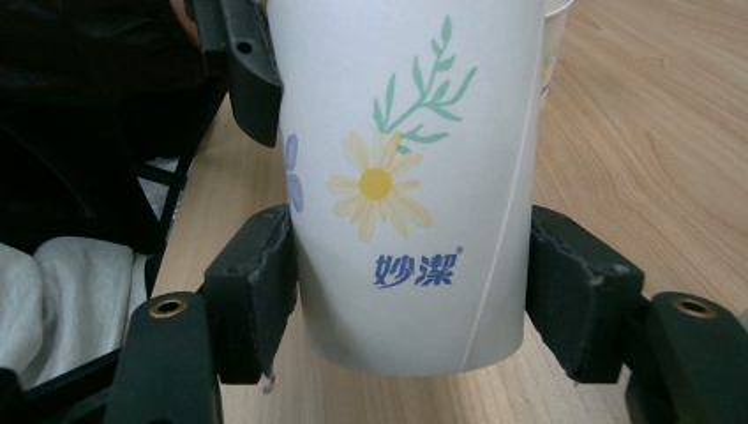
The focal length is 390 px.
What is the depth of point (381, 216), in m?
0.070
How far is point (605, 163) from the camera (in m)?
0.249
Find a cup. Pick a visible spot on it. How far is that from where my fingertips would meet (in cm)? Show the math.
Where the fingertips would meet: at (403, 234), depth ≈ 11.2 cm
Cup: at (411, 75), depth ≈ 6.1 cm
Forward = object depth - fingertip depth = 6.1 - 11.2 = -5.1 cm
Right of the fingertips ≈ -0.3 cm
Down from the fingertips ≈ -2.8 cm
Straight-line distance = sqrt(forward^2 + right^2 + down^2) = sqrt((-5.1)^2 + (-0.3)^2 + (-2.8)^2) = 5.8 cm
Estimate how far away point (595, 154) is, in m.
0.256
